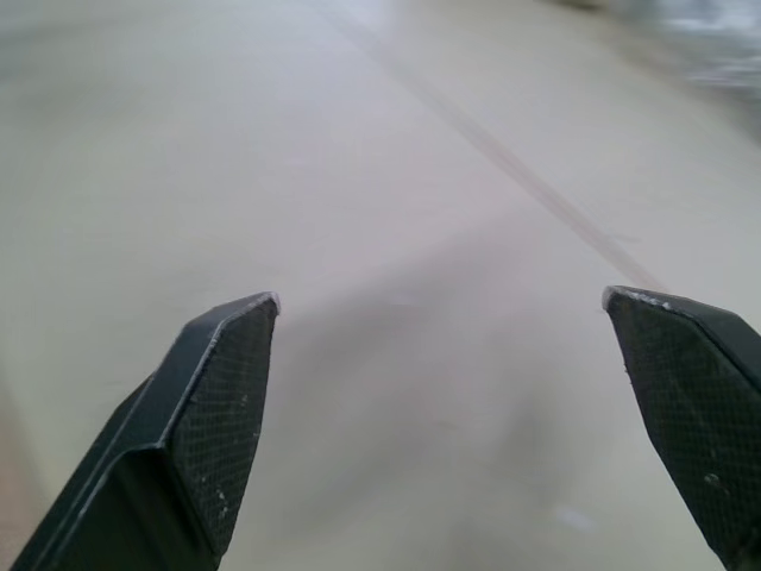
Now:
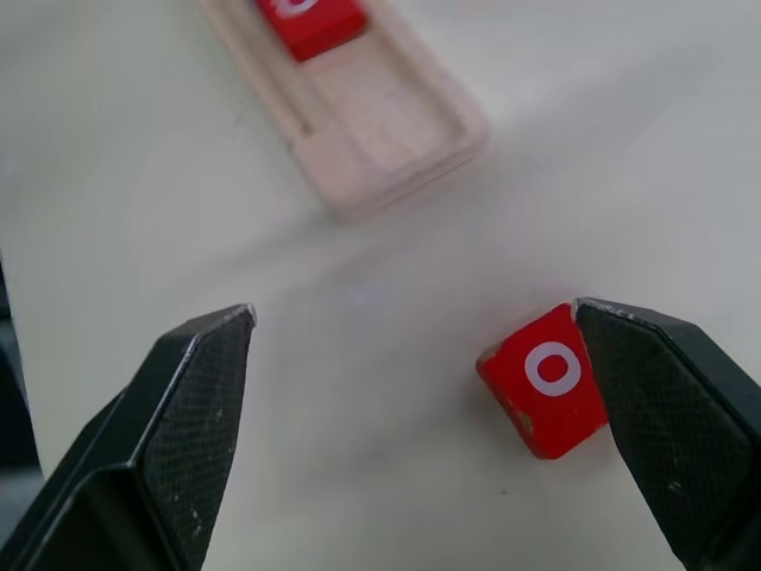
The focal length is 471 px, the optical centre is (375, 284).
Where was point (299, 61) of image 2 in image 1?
out of view
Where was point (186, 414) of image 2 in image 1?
on the gripper
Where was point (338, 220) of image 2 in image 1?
out of view
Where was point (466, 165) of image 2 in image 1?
out of view
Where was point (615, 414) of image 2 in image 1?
on the gripper
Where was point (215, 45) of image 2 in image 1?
out of view
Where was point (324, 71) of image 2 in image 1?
out of view
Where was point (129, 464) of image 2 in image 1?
on the gripper
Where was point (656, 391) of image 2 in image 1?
on the gripper
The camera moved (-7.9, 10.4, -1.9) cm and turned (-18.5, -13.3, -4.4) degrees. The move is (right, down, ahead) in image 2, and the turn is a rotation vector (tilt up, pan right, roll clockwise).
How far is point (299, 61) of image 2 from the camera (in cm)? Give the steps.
Same point in image 1: out of view, so can't triangulate
Estimated depth ≈ 16.5 cm
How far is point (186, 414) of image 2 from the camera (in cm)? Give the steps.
Same point in image 1: it moves with the camera, so can't triangulate
Estimated depth ≈ 6.6 cm
